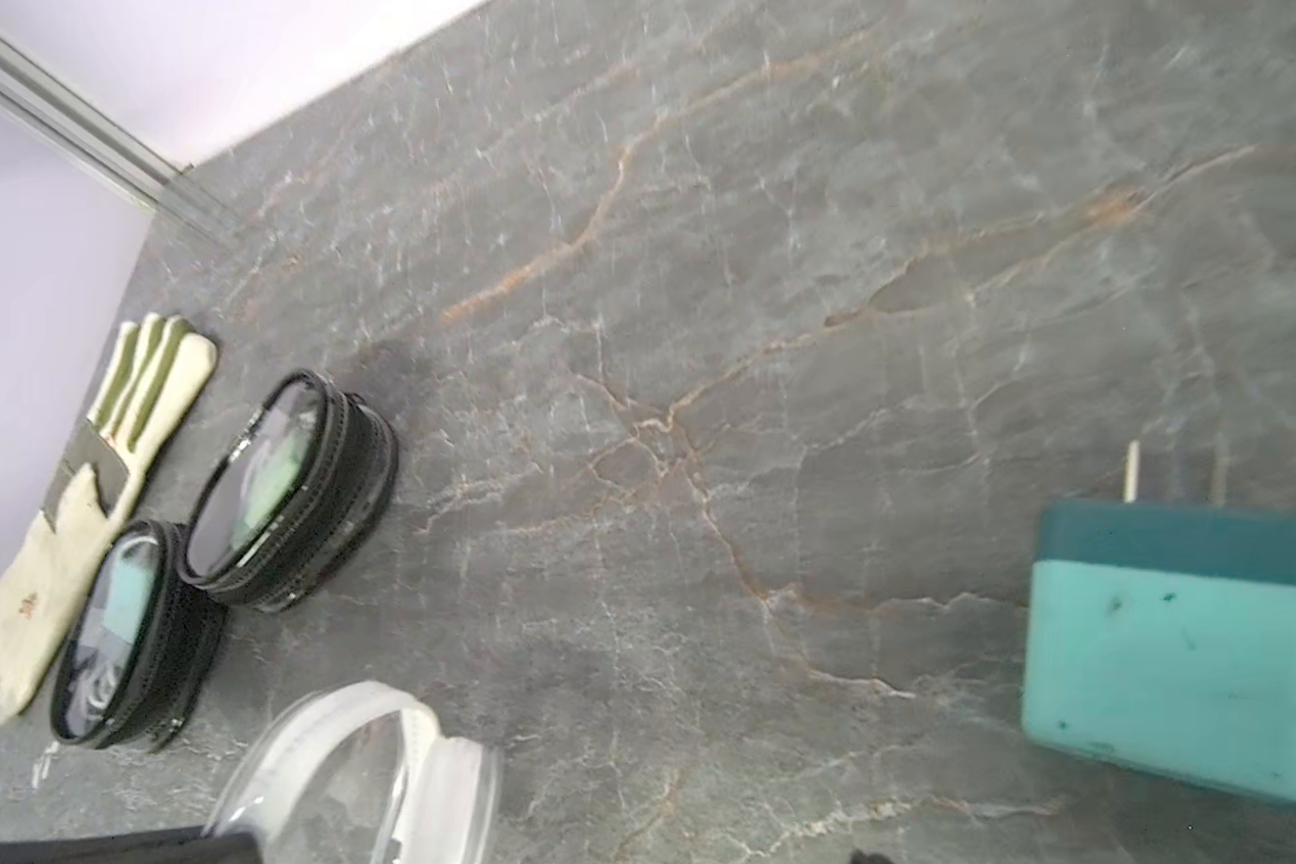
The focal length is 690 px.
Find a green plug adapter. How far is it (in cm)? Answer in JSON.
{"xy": [1186, 601], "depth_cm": 12.1}
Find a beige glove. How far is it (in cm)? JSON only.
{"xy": [164, 358], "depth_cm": 44.0}
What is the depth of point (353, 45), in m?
0.464
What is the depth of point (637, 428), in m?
0.232
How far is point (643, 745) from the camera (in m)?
0.196
